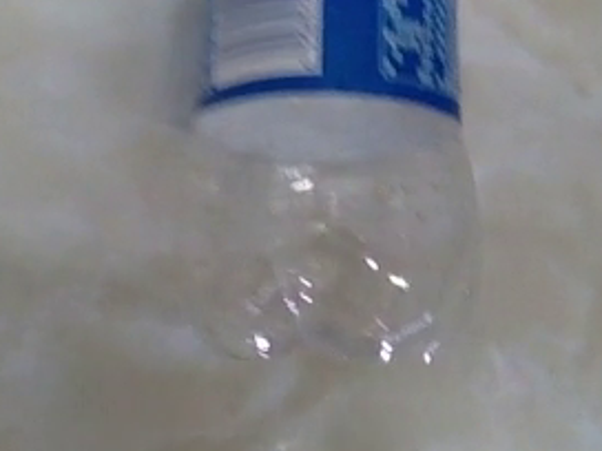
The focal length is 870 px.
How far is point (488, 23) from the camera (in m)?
0.235
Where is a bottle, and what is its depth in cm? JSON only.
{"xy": [361, 288], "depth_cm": 21.5}
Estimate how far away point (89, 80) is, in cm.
20.8
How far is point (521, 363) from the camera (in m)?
0.221
